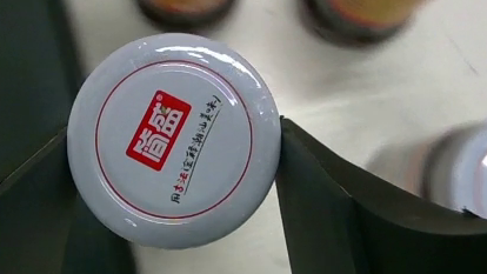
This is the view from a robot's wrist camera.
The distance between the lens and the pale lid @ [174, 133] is 0.129 m.
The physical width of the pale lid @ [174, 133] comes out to 0.059 m.
